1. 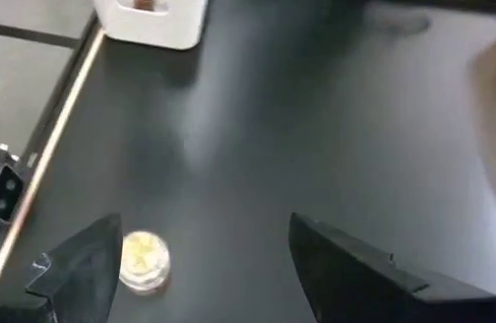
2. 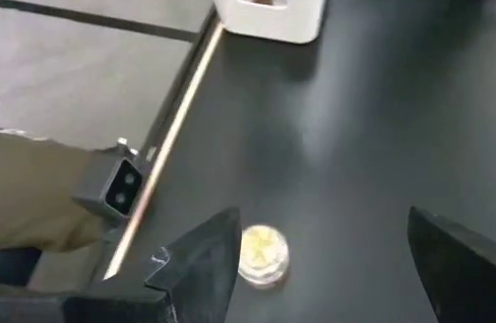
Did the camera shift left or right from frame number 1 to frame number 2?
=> left
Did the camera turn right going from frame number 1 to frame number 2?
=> no
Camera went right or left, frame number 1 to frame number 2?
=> left
